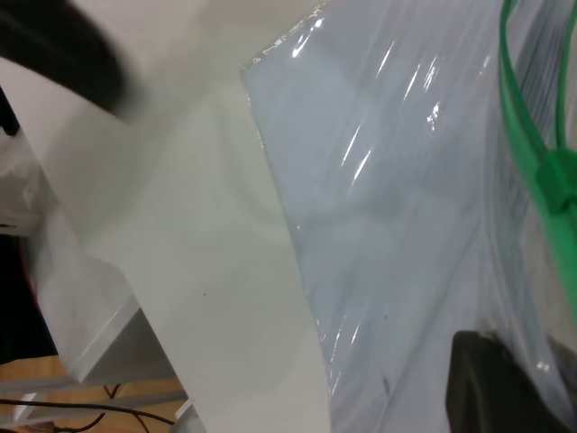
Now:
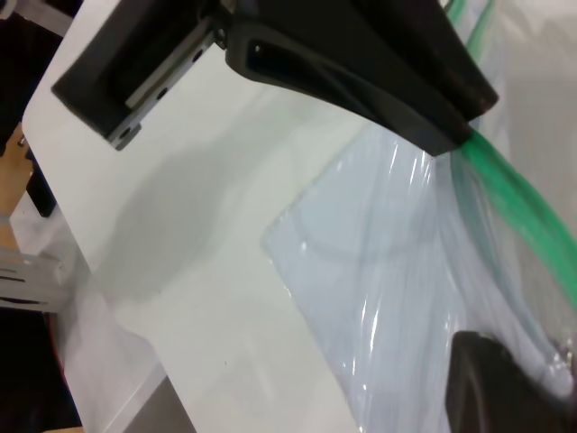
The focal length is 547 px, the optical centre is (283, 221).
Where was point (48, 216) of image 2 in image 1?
[14, 134]
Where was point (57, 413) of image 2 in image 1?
[32, 341]
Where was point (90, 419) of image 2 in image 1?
[66, 346]
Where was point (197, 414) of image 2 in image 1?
[174, 349]
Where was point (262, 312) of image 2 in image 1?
[247, 240]
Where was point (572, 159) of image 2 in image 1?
out of view
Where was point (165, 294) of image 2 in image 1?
[137, 219]
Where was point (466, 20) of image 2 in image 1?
out of view
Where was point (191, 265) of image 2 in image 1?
[166, 187]
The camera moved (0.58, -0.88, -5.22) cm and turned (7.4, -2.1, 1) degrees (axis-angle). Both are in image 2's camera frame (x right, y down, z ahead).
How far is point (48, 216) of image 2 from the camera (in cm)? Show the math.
Match in image 1: (14, 134)
Lens distortion: small
Corrected for the turn = (14, 134) rotated by (-7.4, 2.1, -1) degrees = (41, 211)
Disparity in x = 41 - 48 = -7 px, too small to triangulate
Estimated depth ≈ 135.9 cm
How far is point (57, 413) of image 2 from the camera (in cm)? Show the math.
Match in image 1: (32, 341)
Lens distortion: small
Corrected for the turn = (32, 341) rotated by (-7.4, 2.1, -1) degrees = (50, 419)
Disparity in x = 50 - 57 = -7 px, too small to triangulate
Estimated depth ≈ 113.9 cm
